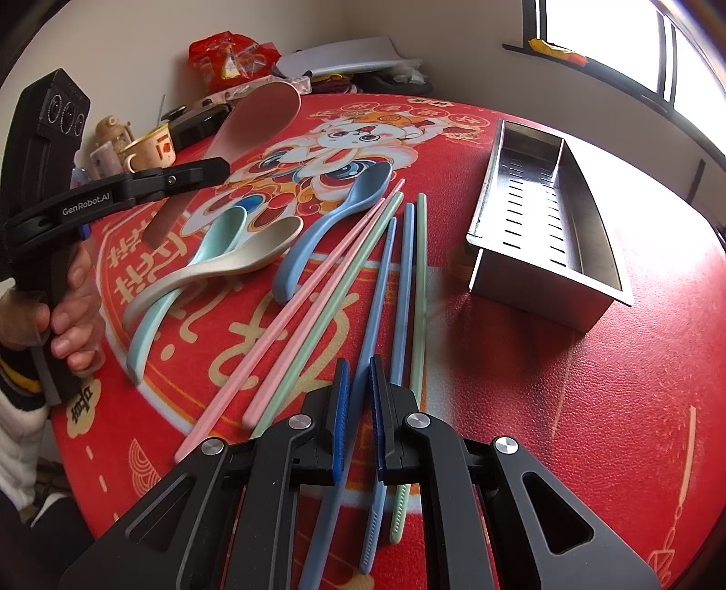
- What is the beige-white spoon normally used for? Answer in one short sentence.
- It is normally used for scooping up and eating food such as soup.
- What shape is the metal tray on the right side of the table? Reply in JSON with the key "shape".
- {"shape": "rectangular"}
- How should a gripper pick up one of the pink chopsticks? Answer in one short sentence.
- Close the jaws gently across its thin sides near the middle so it stays balanced.
- How far from the camera would you say the teal spoon at (218, 236) is?
- It's roughly 19.0 centimeters from the lens.
